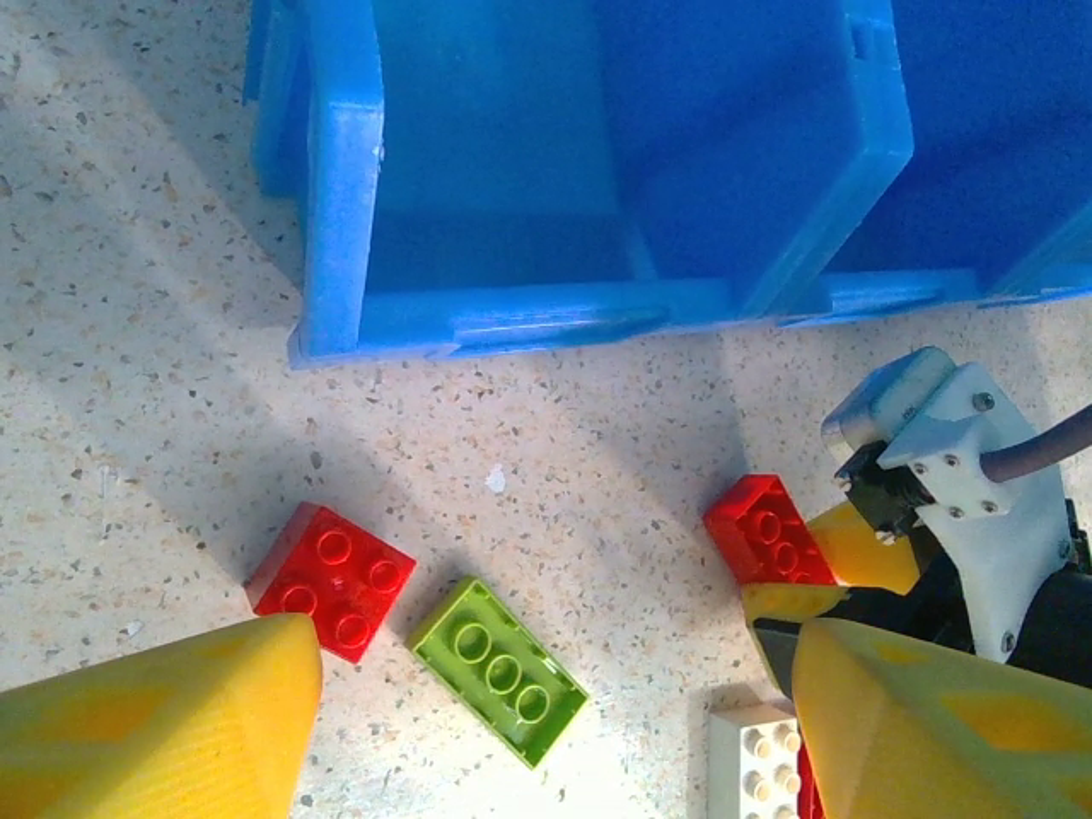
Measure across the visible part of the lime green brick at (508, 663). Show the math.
Physical size ≈ 3.1 cm
Endpoints: (468, 704), (534, 638)
Apparent size = √((534 − 468)² + (704 − 638)²) = 93 px
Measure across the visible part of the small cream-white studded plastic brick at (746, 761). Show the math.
Physical size ≈ 3.5 cm
Endpoints: (710, 761), (795, 761)
Apparent size = 795 − 710 = 85 px
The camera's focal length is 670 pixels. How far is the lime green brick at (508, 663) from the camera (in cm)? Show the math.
Depth = focal length × physical size / apparent size = 670 × 3.1 / 93 = 22.3 cm
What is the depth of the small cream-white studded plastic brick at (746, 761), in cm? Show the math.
Depth = focal length × physical size / apparent size = 670 × 3.5 / 85 = 27.6 cm
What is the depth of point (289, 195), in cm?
21.3
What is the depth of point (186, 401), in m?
0.198
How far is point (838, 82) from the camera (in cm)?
18.0
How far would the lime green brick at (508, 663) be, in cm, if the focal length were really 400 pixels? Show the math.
Depth = focal length × physical size / apparent size = 400 × 3.1 / 93 = 13.3 cm
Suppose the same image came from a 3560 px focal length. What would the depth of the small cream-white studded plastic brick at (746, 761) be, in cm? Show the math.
Depth = focal length × physical size / apparent size = 3560 × 3.5 / 85 = 146.6 cm
